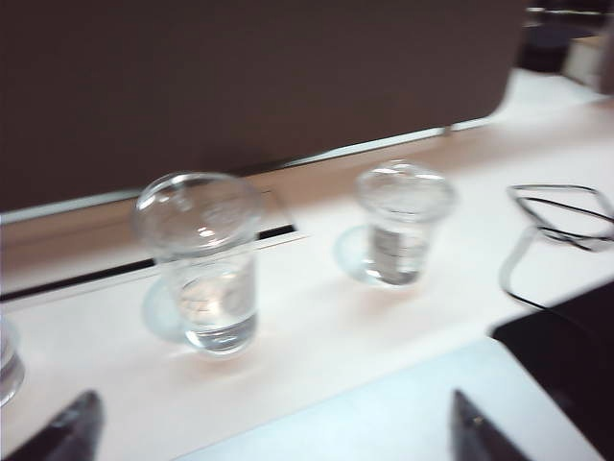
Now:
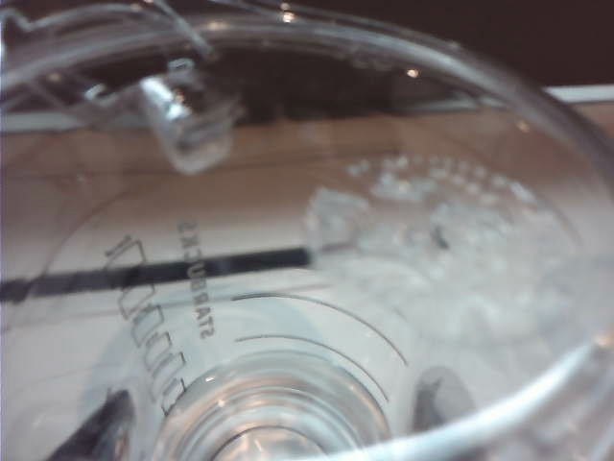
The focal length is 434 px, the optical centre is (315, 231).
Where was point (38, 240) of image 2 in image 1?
[99, 254]
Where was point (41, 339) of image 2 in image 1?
[115, 291]
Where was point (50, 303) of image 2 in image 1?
[114, 278]
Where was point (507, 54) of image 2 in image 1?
[325, 130]
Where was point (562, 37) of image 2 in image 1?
[352, 118]
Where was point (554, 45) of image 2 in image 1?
[349, 122]
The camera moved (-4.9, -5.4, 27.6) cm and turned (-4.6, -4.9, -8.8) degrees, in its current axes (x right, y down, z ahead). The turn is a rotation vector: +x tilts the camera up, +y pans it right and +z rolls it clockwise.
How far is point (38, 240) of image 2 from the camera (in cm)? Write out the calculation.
Same point in image 1: (99, 254)
Lens distortion: small
With the camera's turn undone = (99, 254) rotated by (4.6, 4.9, 8.8) degrees = (145, 190)
Parallax in x = 145 - 38 = 107 px
Pixels from centre = 145 - 315 = -170 px
Depth = (focal length * move right - pixels from centre * move ahead) / parallax = (434 * (-4.9) - (-170) * 27.6) / 107 = (-2126.6 - (-4692)) / 107 = 2565.4 / 107 = 24.0 cm
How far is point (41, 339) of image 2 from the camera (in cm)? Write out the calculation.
Same point in image 1: (115, 291)
Lens distortion: small
With the camera's turn undone = (115, 291) rotated by (4.6, 4.9, 8.8) degrees = (155, 227)
Parallax in x = 155 - 41 = 114 px
Pixels from centre = 155 - 315 = -160 px
Depth = (focal length * move right - pixels from centre * move ahead) / parallax = (434 * (-4.9) - (-160) * 27.6) / 114 = (-2126.6 - (-4416)) / 114 = 2289.4 / 114 = 20.1 cm
